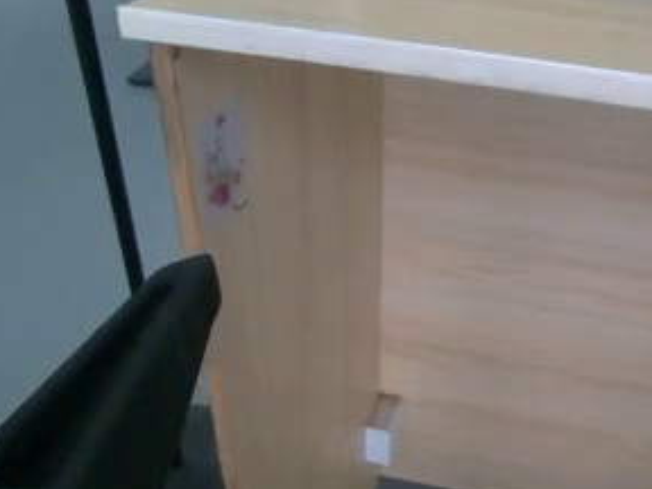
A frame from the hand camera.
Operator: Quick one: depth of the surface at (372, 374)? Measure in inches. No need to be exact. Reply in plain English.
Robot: Seen from the camera, the surface at (372, 374) lies at a depth of 45 inches.
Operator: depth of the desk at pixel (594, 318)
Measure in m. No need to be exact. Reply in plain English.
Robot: The z-distance from the camera to the desk at pixel (594, 318) is 0.98 metres.
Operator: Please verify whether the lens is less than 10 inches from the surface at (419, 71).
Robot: No.
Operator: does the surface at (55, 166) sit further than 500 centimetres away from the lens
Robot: No.
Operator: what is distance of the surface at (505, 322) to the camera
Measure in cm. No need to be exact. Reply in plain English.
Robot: The camera is separated from the surface at (505, 322) by 104 centimetres.
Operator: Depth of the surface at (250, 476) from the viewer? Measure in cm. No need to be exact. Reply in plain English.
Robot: The estimated depth of the surface at (250, 476) from the camera is 75 centimetres.
